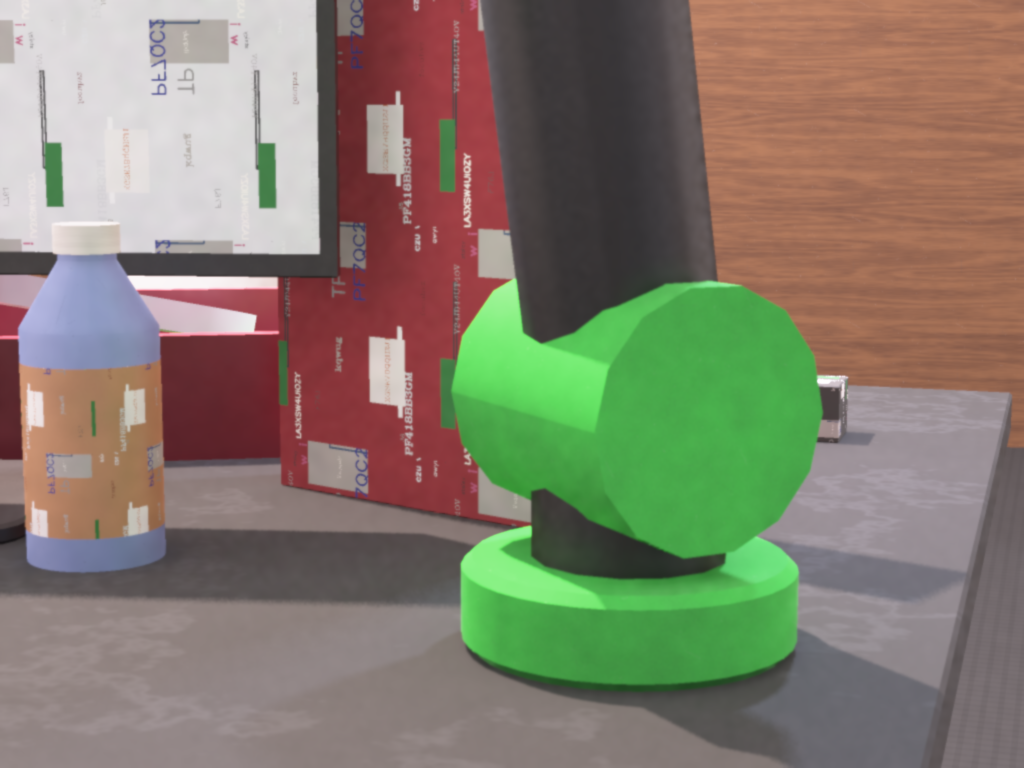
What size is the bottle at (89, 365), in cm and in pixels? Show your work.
Actual span ≈ 15.6 cm
Edges: (85, 222), (96, 571)
Apparent span = √((96 − 85)² + (571 − 222)²) = 349 px
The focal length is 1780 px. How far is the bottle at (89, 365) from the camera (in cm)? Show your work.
Distance = focal length × actual span ÷ apparent span = 1780 × 15.6 ÷ 349 = 79.6 cm
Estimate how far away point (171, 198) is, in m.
0.888
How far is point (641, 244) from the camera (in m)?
0.629
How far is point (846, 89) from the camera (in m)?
4.672
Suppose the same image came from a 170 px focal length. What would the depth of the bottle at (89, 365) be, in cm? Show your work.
Distance = focal length × actual span ÷ apparent span = 170 × 15.6 ÷ 349 = 7.6 cm
